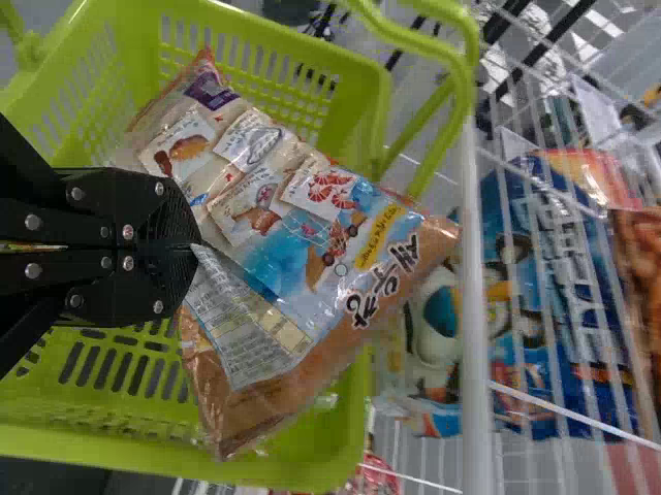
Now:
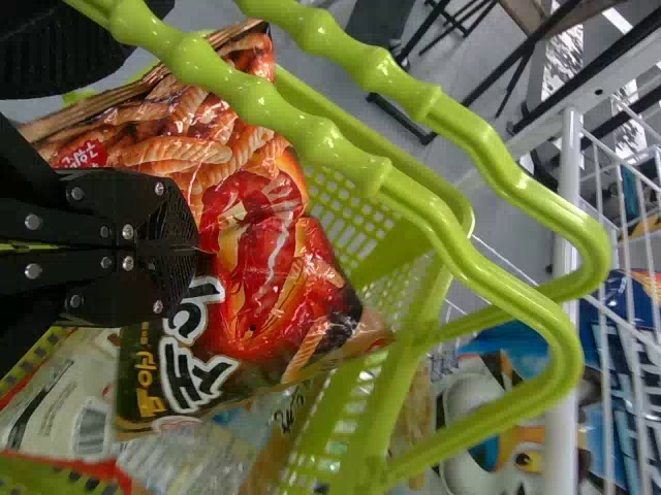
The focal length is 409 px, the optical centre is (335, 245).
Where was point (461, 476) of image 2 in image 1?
[430, 348]
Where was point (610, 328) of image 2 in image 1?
[525, 199]
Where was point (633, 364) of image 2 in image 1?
[545, 222]
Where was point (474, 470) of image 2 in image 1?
[439, 340]
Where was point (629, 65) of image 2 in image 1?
out of view
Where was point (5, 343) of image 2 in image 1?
on the gripper
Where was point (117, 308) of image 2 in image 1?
on the gripper
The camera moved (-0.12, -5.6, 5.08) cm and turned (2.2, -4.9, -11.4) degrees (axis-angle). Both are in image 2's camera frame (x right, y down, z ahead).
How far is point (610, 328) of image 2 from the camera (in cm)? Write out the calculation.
Match in image 1: (525, 199)
Lens distortion: small
Corrected for the turn = (525, 199) rotated by (-2.2, 4.9, 11.4) degrees = (573, 257)
Shift in y = 257 - 328 = -71 px
Pixels from centre = 257 - 245 = 12 px
Depth = (focal length × move down - pixels from centre × move ahead) / shift = (409 × (-5.6) - 12 × 5.08) / (-71) = (-2290.4 - 60.96) / (-71) = -2351.36 / (-71) = 33.1 cm
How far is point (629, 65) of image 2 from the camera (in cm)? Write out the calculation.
Match in image 1: out of view, so can't triangulate
Depth ≈ 28.4 cm
